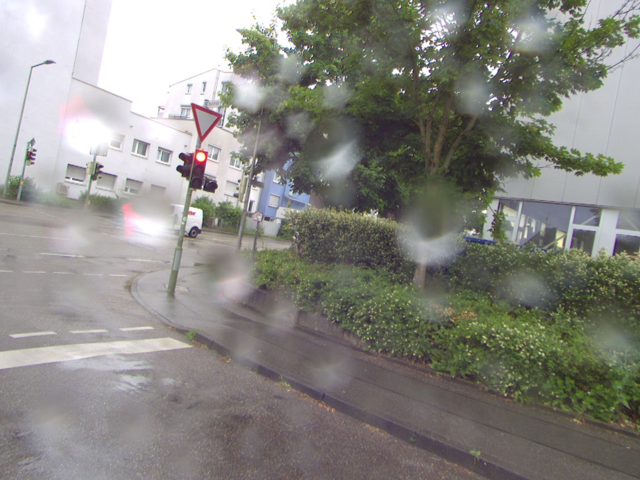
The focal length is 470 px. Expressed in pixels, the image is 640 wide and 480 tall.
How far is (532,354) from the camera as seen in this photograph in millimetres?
5524

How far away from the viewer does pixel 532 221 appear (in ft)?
54.4

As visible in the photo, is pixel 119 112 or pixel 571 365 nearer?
pixel 571 365

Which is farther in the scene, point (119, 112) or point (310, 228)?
point (119, 112)

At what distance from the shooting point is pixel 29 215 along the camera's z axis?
76.2 feet

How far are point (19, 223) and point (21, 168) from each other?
1467cm

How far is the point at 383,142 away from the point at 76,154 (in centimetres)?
3250

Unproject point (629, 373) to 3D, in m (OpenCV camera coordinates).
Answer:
(3.19, 1.32, 5.01)

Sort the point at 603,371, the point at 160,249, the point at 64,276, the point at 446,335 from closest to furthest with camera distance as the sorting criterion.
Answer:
the point at 603,371 < the point at 446,335 < the point at 64,276 < the point at 160,249

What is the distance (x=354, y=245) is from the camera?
32.7ft

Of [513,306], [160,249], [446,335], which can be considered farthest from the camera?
[160,249]

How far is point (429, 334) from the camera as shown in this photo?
6.45 meters

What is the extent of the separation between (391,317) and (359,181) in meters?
9.68

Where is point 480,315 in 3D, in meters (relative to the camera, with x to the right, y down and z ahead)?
(2.28, 1.03, 6.80)

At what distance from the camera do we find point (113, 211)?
3390cm

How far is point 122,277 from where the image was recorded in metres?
11.7

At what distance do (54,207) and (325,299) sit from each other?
28.2m

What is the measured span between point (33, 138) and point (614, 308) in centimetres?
3507

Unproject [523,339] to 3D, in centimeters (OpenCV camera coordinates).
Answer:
(241, 114, 570)

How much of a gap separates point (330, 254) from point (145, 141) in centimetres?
3357

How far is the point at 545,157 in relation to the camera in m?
7.31

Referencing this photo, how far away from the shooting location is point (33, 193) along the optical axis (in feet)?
96.2
